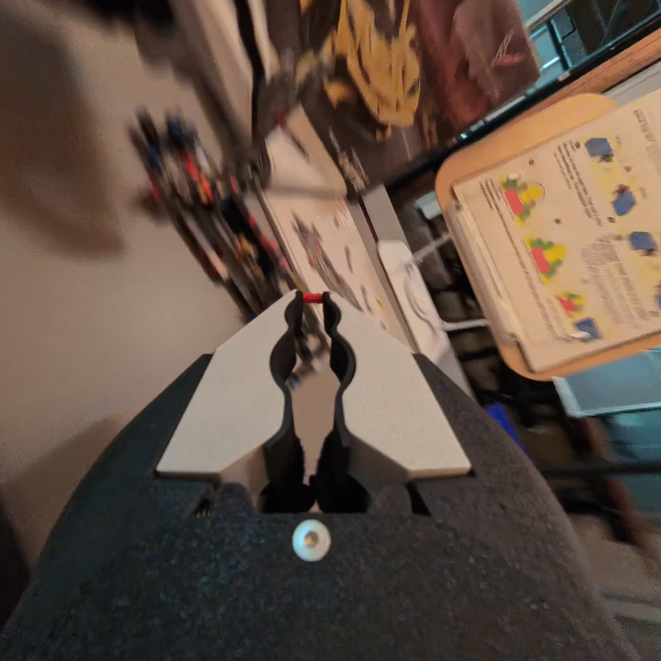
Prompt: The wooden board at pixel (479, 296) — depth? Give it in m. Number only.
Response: 0.460

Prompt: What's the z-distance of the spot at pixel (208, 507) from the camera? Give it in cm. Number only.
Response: 6.0

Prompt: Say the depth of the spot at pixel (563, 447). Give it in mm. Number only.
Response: 2841

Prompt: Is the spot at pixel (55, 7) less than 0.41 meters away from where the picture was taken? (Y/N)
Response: Y

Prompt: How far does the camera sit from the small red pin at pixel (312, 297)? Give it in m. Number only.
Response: 0.152

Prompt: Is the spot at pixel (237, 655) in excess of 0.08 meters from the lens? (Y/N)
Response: N

